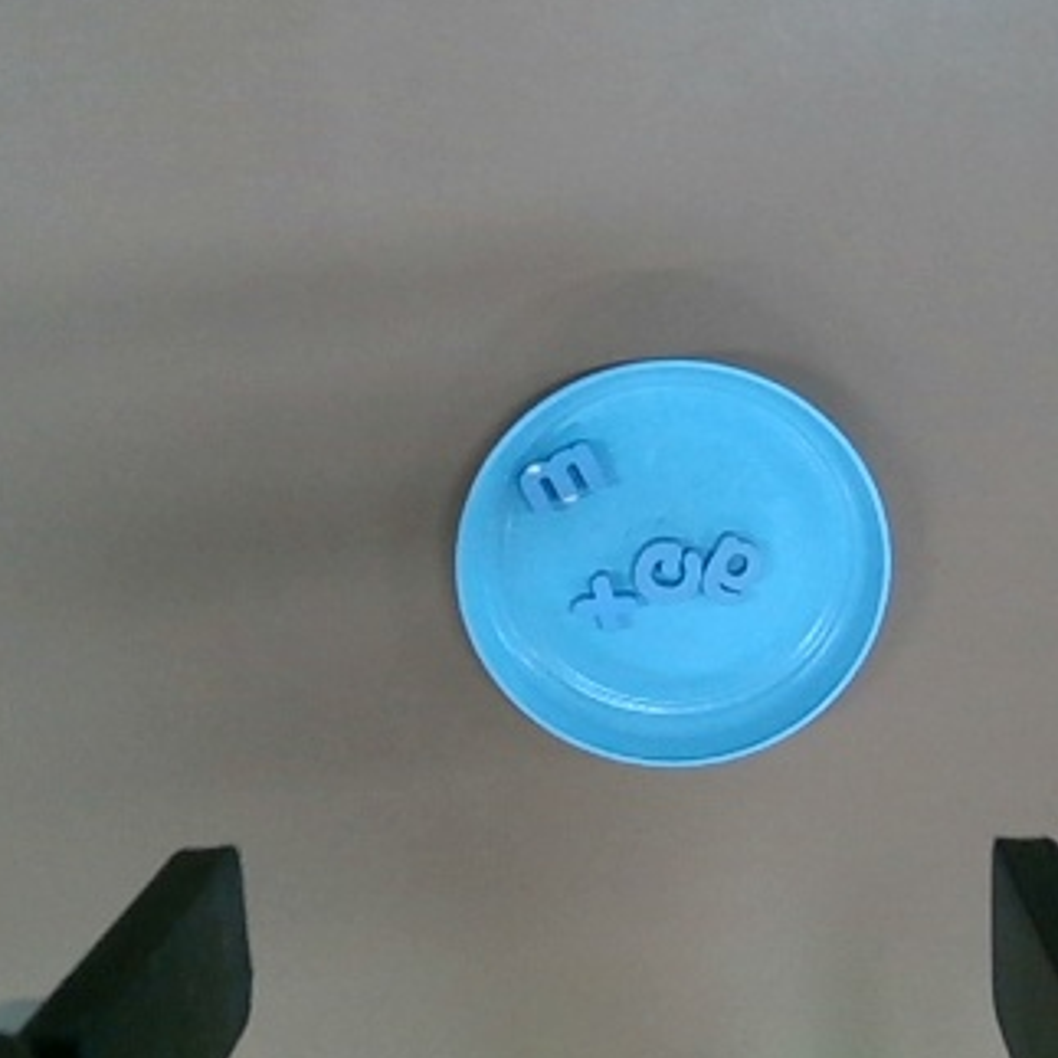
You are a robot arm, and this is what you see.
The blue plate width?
7.8 inches
